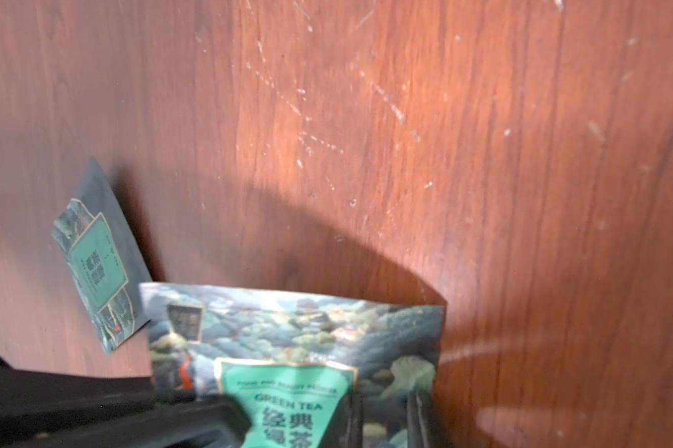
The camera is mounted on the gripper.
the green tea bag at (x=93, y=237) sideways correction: 158 millimeters left.
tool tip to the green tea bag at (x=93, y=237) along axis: 95 millimeters.
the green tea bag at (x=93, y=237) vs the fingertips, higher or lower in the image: Higher.
